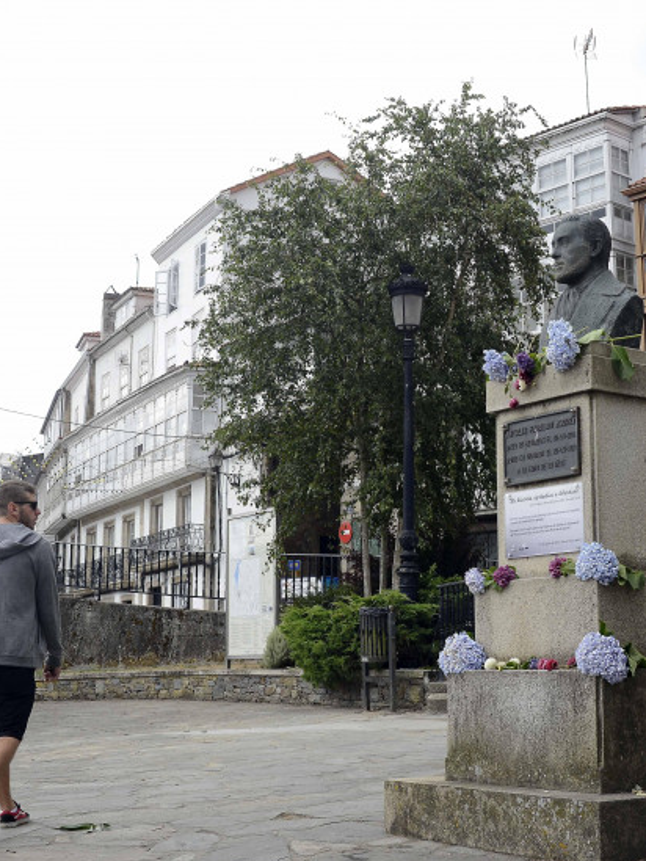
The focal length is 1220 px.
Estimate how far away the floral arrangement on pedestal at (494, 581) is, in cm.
609.8
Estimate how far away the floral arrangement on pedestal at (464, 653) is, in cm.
588.3
